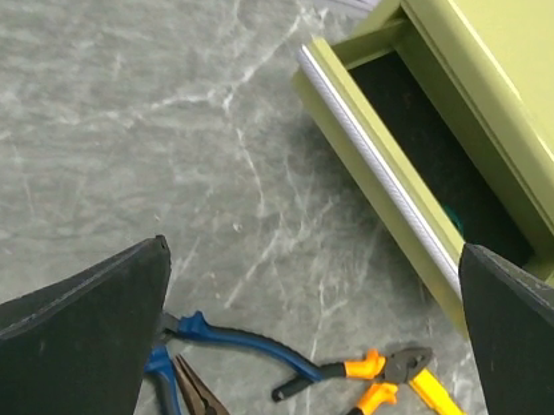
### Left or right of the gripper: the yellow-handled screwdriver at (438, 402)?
For the yellow-handled screwdriver at (438, 402), it's right.

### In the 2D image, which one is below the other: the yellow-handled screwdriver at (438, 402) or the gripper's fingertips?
The yellow-handled screwdriver at (438, 402) appears below the gripper's fingertips in the 2D image.

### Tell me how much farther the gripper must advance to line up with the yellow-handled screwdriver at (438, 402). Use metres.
0.061 m or so.

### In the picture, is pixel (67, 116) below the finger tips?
No.

